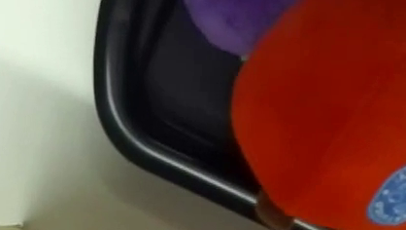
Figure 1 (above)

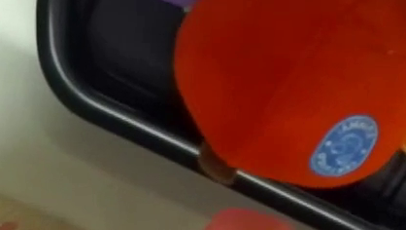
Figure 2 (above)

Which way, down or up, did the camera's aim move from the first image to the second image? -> down
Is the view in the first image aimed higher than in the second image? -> yes
